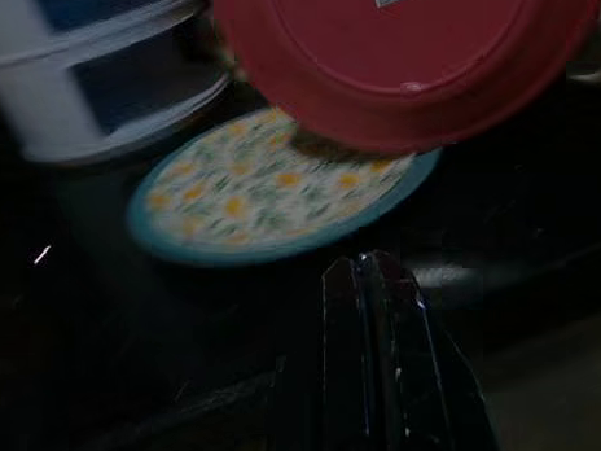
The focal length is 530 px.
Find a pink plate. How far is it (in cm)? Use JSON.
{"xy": [402, 21], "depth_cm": 29.4}
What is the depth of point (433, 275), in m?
0.257
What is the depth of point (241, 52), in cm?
33.0
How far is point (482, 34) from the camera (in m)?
0.286
